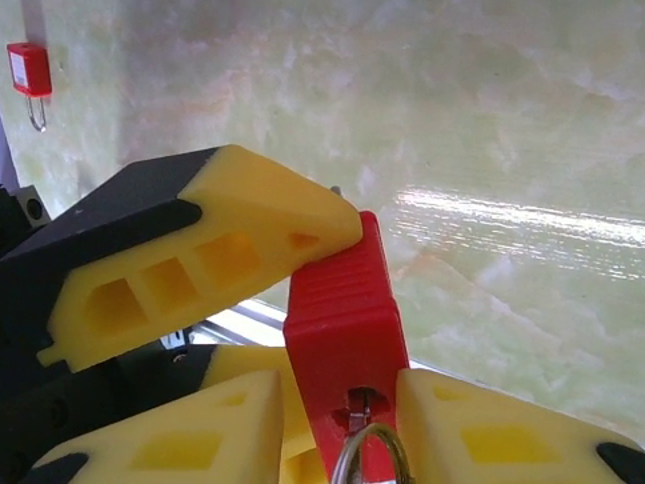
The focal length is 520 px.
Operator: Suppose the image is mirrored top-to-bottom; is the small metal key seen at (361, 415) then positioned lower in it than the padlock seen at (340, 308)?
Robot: No
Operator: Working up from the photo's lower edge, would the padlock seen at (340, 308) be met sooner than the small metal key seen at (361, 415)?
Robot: No
